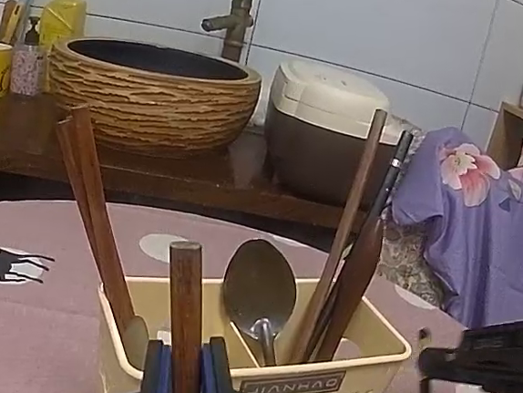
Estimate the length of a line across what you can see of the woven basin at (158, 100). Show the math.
Actual size: about 34.6 cm
Edges: (49, 80), (250, 117)
Size in the image = sqrt((250 - 49)^2 + (117 - 80)^2) = 204 px
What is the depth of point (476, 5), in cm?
118.9
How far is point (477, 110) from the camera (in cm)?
130.3
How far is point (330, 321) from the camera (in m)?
0.292
